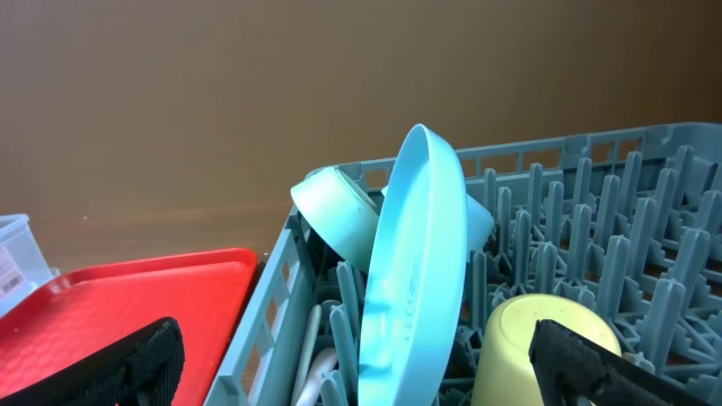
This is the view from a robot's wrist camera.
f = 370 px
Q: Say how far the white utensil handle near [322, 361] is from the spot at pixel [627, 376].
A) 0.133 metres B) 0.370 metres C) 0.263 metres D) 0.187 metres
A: C)
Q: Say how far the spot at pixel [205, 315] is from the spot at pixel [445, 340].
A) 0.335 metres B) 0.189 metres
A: A)
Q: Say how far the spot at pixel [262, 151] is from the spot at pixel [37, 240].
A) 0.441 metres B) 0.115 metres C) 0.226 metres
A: A)
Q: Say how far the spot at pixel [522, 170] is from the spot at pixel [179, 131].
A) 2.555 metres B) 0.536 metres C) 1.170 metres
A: B)
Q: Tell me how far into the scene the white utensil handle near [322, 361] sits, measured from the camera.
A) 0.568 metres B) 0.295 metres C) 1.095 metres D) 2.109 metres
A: B)
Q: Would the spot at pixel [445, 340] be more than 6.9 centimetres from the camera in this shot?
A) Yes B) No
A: A)
